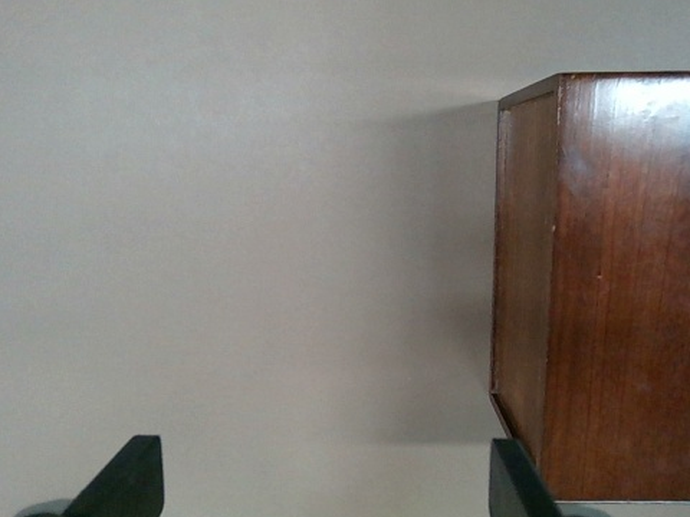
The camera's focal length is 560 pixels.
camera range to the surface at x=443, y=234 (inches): 25.0
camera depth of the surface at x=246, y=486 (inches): 27.9
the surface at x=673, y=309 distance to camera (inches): 16.5
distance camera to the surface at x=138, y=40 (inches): 24.2
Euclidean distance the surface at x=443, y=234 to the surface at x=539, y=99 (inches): 8.5
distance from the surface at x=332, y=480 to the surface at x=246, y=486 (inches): 4.3
